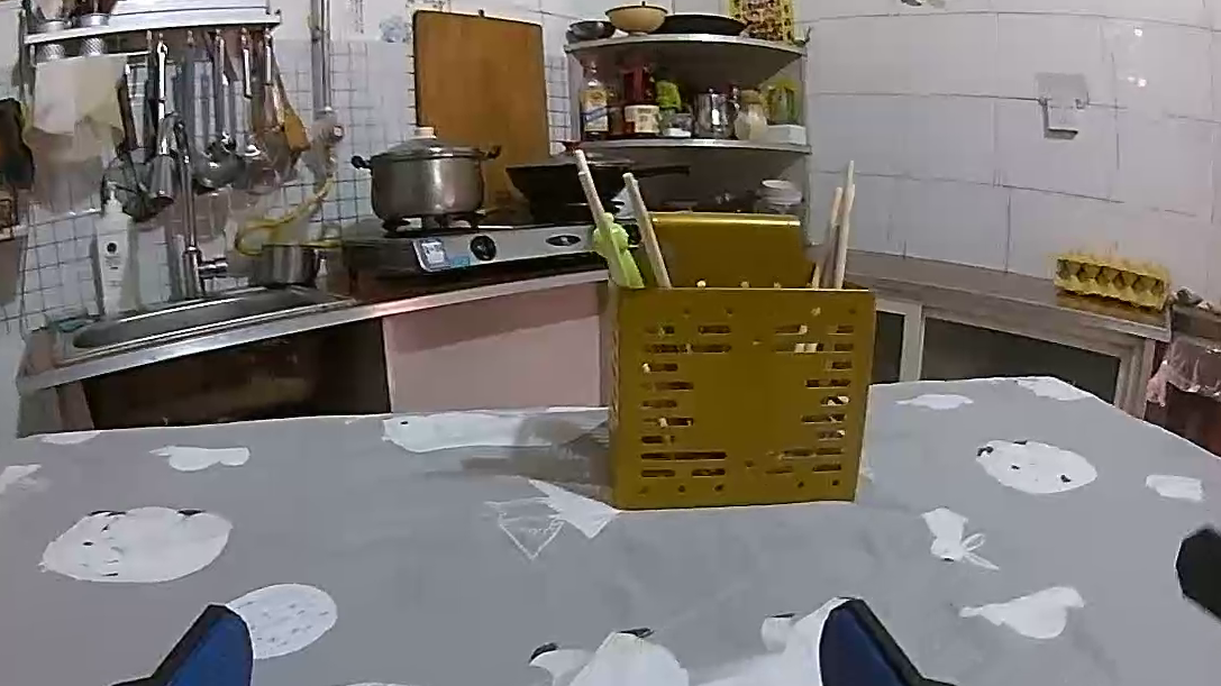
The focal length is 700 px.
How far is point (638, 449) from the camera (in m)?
0.394
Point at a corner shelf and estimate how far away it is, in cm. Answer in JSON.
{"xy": [690, 85], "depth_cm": 202.9}
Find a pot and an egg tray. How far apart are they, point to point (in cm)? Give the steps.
Pot: at (426, 181), depth ≈ 135.9 cm
Egg tray: at (1111, 276), depth ≈ 112.5 cm
Difference in the image plane ≈ 152.1 cm
Depth difference = 135.9 − 112.5 = 23.4 cm
Total distance = √(difference in the image plane² + depth difference²) = √(152.1² + 23.4²) = 153.9 cm
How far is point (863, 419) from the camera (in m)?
0.384
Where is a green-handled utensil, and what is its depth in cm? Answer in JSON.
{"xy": [613, 243], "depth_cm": 35.6}
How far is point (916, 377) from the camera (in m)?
1.332
